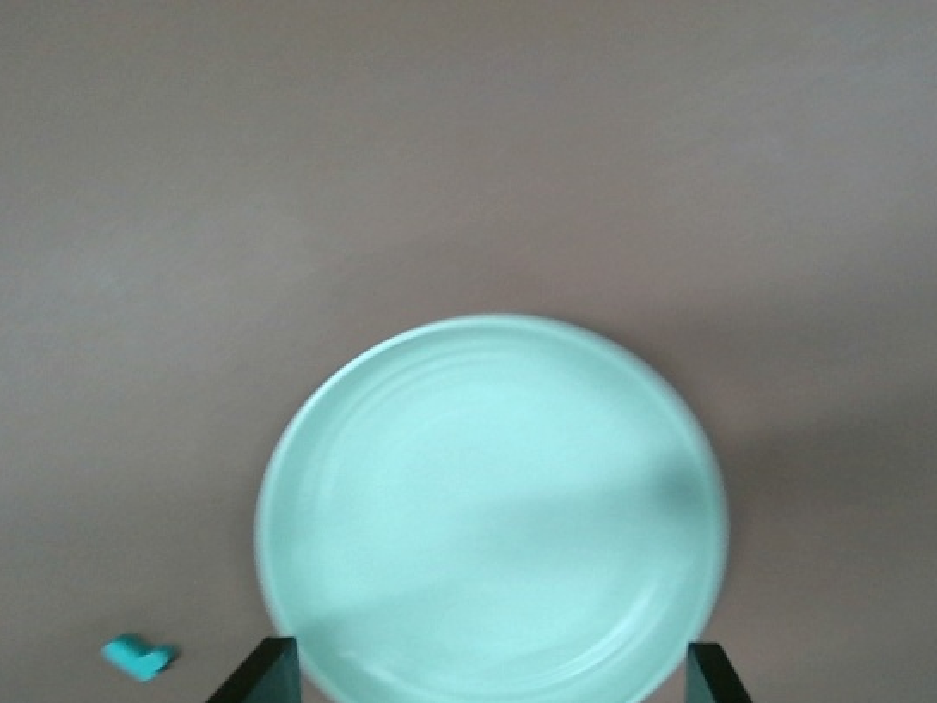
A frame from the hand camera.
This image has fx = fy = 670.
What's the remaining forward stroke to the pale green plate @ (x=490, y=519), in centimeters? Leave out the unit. 14.2
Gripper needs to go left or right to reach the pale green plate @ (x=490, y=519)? left
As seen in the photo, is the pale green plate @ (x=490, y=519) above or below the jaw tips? above
